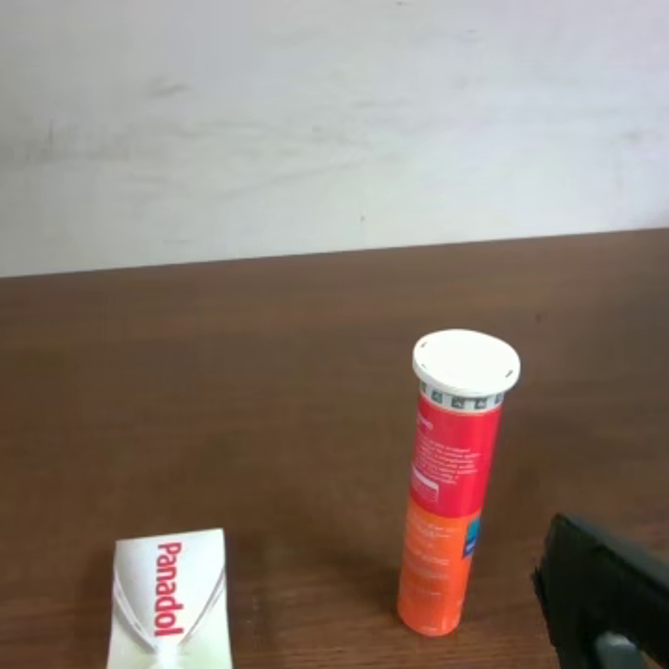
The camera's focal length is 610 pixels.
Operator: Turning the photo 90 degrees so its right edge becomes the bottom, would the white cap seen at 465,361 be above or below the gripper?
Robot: below
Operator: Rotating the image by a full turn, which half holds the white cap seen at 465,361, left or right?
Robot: right
